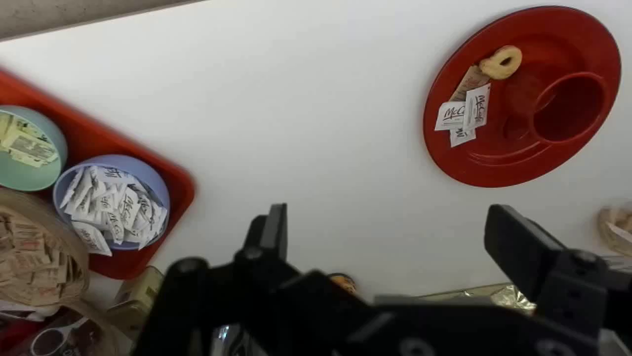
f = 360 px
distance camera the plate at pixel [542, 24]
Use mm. ~452 mm
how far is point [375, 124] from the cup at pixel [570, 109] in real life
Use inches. ~10.3 in
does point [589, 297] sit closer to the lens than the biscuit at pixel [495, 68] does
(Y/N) Y
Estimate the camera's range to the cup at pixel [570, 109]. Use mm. ~493 mm
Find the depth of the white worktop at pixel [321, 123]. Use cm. ~53.4 cm
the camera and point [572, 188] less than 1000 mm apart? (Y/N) Y
